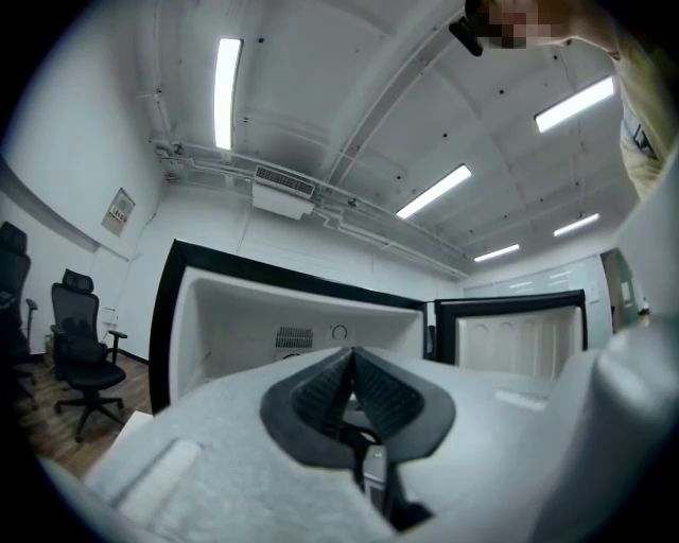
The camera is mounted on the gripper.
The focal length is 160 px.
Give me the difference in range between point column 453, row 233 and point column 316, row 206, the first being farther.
About 123 centimetres.

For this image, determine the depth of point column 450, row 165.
204 centimetres, roughly.

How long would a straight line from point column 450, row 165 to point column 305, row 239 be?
Looks like 282 centimetres.

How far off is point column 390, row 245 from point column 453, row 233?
I'd say 210 centimetres.

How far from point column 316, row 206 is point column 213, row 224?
My estimate is 176 centimetres.

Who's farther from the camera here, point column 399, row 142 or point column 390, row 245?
I think point column 390, row 245.

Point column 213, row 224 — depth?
Maybe 217 centimetres.

